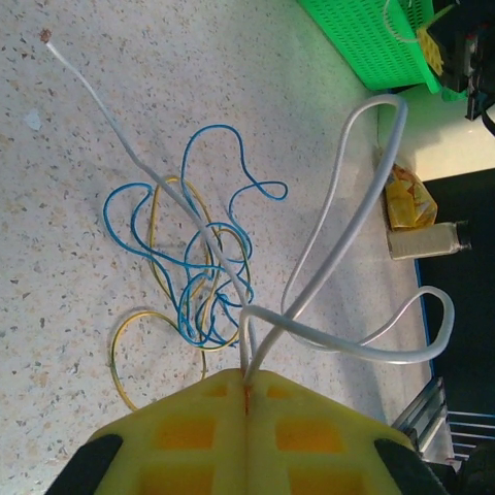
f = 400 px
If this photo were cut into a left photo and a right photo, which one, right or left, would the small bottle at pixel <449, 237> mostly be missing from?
left

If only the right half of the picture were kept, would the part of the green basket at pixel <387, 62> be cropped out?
no

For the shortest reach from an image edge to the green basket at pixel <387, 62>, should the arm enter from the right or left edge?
right

